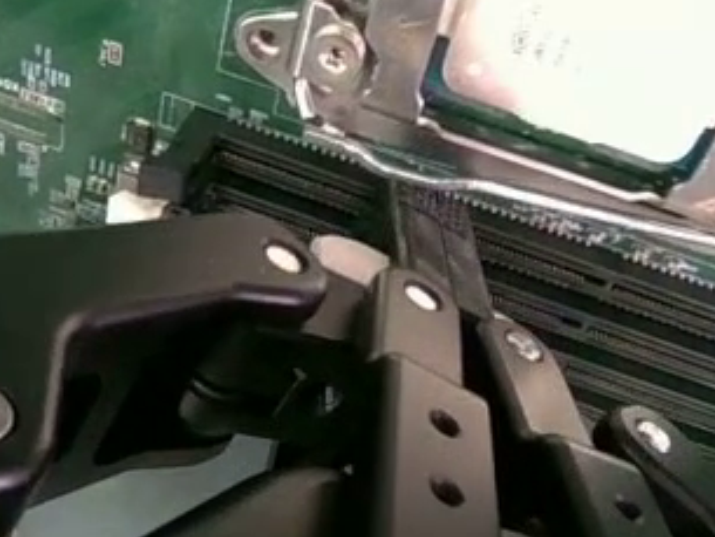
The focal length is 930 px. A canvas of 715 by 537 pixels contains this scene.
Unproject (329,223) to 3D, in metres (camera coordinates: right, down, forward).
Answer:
(-0.005, -0.008, 0.163)

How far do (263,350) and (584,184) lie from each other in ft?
0.204

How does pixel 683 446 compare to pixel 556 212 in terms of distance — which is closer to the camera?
pixel 683 446

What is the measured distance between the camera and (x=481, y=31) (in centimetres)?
13.2

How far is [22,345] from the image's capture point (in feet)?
0.258

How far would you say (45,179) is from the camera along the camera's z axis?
0.580 ft

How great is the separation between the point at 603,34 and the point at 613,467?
0.198 ft

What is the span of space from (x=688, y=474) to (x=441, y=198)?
62mm

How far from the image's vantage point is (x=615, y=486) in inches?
3.83

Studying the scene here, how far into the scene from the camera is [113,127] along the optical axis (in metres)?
0.166

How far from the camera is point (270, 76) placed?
15.1 cm

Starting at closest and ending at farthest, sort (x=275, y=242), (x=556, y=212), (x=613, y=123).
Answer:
(x=275, y=242)
(x=613, y=123)
(x=556, y=212)

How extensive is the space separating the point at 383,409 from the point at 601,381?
0.301 feet

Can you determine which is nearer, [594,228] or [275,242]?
[275,242]

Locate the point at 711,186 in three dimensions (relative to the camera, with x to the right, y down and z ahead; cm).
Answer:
(5.3, -1.2, 13.9)

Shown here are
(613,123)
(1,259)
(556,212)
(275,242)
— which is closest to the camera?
(1,259)

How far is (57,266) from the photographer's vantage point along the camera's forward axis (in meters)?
0.091

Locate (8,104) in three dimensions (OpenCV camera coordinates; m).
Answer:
(-0.064, -0.030, 0.168)

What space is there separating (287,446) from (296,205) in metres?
0.062

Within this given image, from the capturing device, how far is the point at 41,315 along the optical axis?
83mm

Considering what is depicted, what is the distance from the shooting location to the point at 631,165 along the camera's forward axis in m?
0.144
